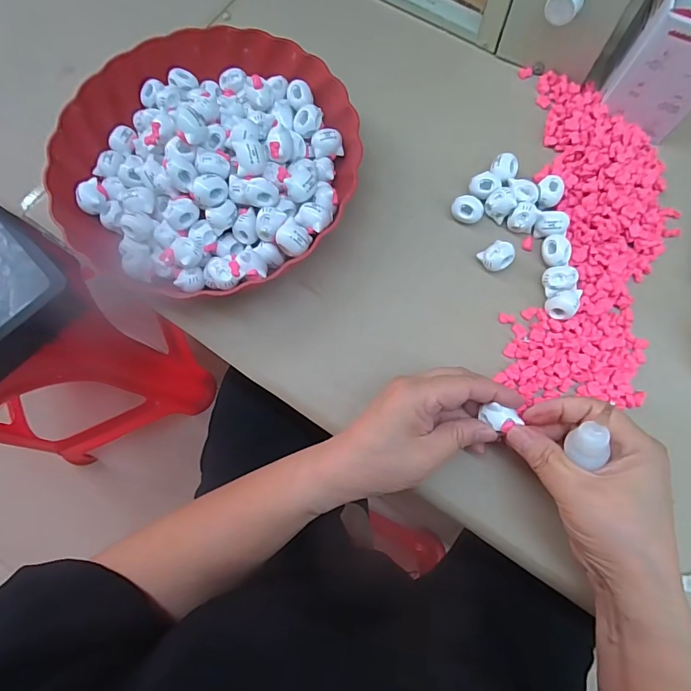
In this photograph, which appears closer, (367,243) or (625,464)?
(625,464)

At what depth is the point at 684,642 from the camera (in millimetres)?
228

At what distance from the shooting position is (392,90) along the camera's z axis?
1.432ft

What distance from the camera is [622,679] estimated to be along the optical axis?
250 mm

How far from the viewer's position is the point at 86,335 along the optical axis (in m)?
0.72

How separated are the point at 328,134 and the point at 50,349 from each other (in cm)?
58.0

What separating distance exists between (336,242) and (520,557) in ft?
0.90

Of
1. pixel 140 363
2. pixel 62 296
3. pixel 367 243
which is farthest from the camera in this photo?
pixel 140 363

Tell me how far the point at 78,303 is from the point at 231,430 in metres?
0.34

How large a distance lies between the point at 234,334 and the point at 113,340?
545 mm

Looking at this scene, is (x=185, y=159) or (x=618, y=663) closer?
(x=618, y=663)

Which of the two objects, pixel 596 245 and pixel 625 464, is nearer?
pixel 625 464

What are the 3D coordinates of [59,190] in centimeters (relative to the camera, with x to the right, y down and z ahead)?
(-22.8, -12.4, 34.1)

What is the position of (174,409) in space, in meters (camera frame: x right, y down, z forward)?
(-0.407, 0.153, 1.014)

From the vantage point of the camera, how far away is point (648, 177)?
0.35 metres

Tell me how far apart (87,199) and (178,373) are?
0.67 m

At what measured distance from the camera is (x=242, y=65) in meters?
0.39

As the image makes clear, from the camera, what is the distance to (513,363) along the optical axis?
33.0 centimetres

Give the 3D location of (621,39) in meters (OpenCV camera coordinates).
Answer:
(0.255, -0.281, 0.393)

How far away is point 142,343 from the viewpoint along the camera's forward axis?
0.84 m

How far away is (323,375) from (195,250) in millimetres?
137

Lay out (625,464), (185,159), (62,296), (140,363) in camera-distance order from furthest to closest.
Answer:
(140,363)
(62,296)
(185,159)
(625,464)

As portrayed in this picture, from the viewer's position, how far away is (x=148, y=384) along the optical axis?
0.92 m
